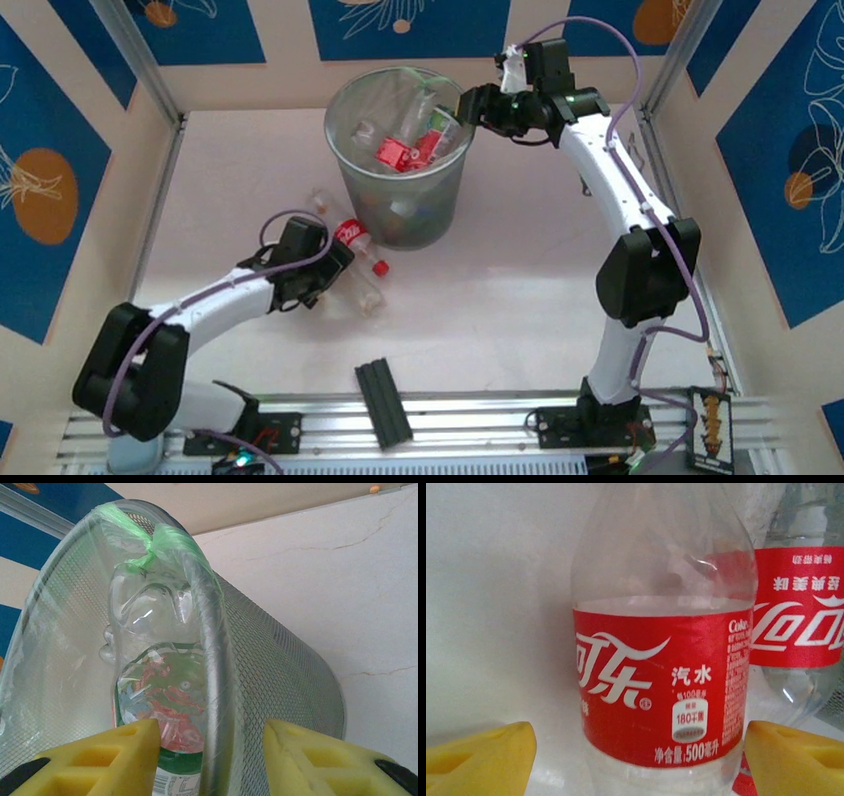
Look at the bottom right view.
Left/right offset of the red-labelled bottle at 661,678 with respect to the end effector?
0.6 cm right
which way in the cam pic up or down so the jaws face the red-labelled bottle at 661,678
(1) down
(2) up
2
